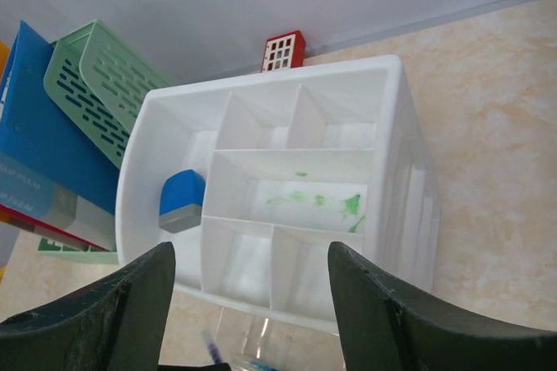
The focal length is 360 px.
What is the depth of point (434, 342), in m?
0.062
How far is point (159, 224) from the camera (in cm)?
32.6
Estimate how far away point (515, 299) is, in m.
0.357
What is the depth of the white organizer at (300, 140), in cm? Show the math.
Real span ≈ 18.1 cm
Edge pixels: (257, 74), (291, 322)
Span in the image = √((291 − 257)² + (322 − 74)²) = 250 px
Distance = focal length × real span ÷ span in the image = 360 × 18.1 ÷ 250 = 26.1 cm
